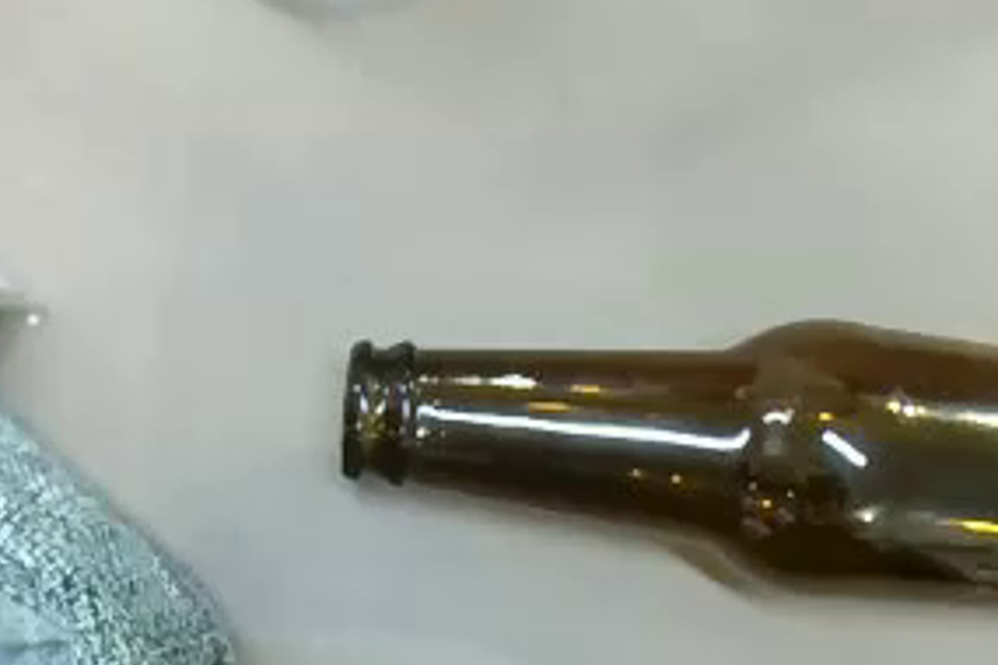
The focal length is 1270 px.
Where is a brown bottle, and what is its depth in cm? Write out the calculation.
Pixel: (835, 449)
Edge pixels: (796, 577), (821, 323)
Size in pixels = sqrt((821 - 796)^2 + (577 - 323)^2) = 255 px
Real size: about 5.0 cm
Depth = focal length * real size / size in pixels = 1270 * 5.0 / 255 = 24.9 cm
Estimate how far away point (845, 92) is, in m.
0.287
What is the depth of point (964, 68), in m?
0.294
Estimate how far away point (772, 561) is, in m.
0.242
